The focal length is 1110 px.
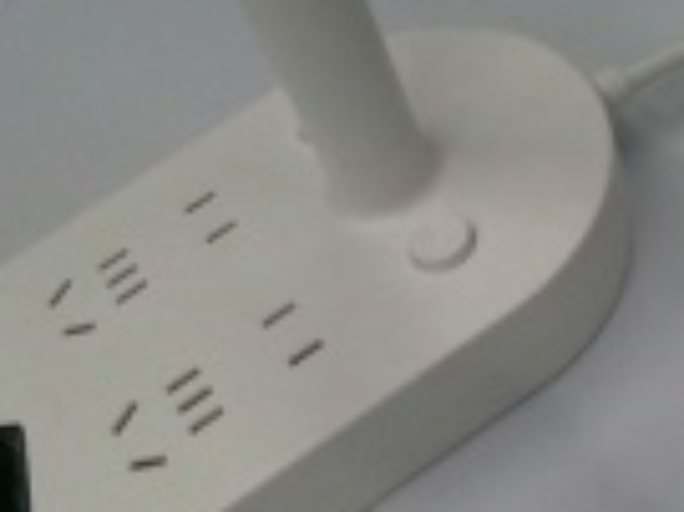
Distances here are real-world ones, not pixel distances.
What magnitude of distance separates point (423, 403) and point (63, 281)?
0.10 metres

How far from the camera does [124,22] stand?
1.277 feet

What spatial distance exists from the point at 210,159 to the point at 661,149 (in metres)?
0.11

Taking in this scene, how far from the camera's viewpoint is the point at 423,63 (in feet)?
0.90

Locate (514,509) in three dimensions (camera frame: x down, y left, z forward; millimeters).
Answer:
(53, -36, 223)

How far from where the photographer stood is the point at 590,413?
23.1 cm

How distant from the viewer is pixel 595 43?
1.000 ft

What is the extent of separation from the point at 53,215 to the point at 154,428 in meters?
0.12

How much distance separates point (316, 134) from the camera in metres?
0.23

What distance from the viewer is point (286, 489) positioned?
0.712 ft

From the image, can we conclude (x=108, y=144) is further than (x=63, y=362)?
Yes

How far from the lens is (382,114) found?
0.752 ft

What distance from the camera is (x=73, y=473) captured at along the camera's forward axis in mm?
231

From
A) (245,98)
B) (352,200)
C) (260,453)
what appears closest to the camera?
(260,453)

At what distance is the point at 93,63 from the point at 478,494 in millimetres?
219

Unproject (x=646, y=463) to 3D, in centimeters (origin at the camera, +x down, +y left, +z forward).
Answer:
(4.2, -6.2, 21.9)

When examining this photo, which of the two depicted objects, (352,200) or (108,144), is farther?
(108,144)

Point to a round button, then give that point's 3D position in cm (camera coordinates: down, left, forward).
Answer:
(438,240), at (-0.3, -2.1, 23.3)
